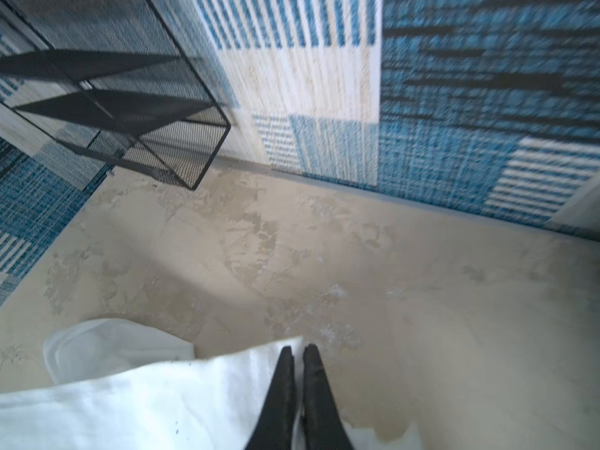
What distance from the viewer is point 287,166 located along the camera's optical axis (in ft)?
1.505

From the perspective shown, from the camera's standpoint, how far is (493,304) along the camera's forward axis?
0.284 m

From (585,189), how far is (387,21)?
0.261 m

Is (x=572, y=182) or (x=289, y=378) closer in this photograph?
(x=289, y=378)

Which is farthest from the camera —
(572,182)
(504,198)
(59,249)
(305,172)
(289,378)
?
(59,249)

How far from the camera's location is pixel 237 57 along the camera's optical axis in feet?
1.053

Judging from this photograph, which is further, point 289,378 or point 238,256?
point 238,256

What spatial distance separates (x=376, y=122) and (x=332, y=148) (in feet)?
0.265

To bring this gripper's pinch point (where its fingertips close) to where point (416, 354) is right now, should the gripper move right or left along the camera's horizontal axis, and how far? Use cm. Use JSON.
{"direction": "right", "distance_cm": 12.9}

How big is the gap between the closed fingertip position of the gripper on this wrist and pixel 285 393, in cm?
2.5

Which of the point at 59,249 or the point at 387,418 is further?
the point at 59,249

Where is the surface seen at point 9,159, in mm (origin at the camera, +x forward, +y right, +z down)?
(491, -576, -122)

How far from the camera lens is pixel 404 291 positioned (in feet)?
1.023

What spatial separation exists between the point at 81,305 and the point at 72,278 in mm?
69

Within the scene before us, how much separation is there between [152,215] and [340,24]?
439 mm

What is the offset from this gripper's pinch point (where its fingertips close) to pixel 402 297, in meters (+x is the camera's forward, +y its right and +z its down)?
(0.215, 0.127, 0.032)

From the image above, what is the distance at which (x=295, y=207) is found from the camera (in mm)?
410

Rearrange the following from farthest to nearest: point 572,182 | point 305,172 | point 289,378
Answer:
point 305,172 → point 572,182 → point 289,378

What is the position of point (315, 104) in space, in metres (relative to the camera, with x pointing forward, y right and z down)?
(0.328, 0.020, -0.147)

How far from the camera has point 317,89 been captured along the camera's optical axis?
309 millimetres

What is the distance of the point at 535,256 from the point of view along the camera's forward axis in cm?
29.5

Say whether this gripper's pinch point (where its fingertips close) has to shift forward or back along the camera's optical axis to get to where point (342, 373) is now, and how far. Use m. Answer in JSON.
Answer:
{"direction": "forward", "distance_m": 0.193}

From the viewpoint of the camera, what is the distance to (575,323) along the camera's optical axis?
0.260 meters

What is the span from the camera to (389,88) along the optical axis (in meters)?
0.271

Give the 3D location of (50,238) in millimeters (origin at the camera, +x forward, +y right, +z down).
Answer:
(577, -578, 29)

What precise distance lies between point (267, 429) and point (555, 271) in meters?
0.366

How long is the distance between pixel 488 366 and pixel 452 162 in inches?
8.31
